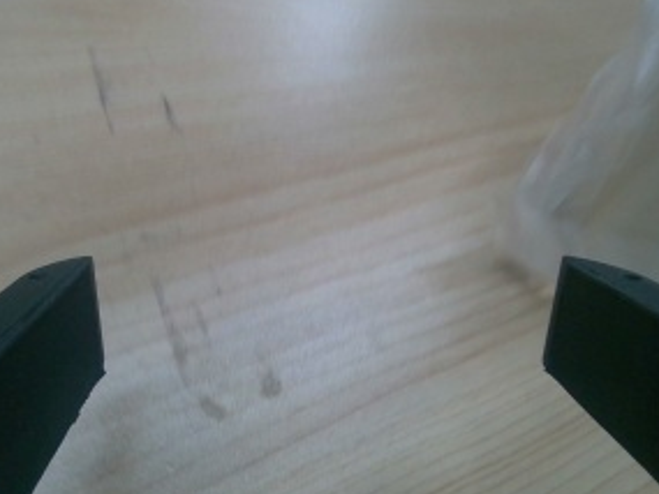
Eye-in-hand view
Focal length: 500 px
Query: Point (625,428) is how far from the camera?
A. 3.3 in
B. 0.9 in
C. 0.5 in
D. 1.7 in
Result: A.
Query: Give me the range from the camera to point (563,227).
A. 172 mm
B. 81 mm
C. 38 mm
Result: A.
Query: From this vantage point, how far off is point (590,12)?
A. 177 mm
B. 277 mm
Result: B.
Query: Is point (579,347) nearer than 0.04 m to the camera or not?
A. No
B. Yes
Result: A.
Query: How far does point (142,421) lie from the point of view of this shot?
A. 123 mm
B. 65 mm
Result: A.
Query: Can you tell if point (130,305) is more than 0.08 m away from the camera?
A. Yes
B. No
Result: A.
